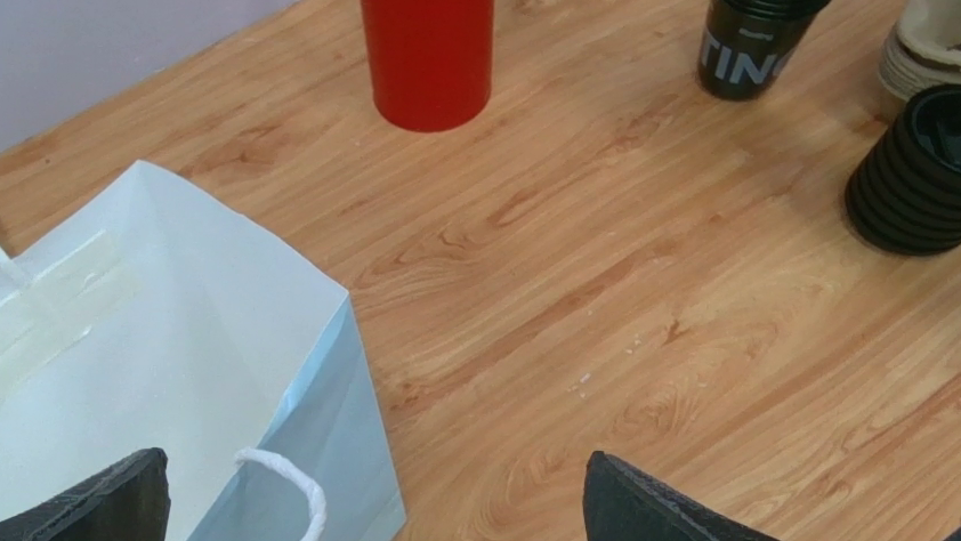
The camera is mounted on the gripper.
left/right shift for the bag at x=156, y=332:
Left by 4.1 inches.
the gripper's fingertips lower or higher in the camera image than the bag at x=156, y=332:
Lower.
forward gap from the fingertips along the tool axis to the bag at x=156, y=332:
6.3 inches.
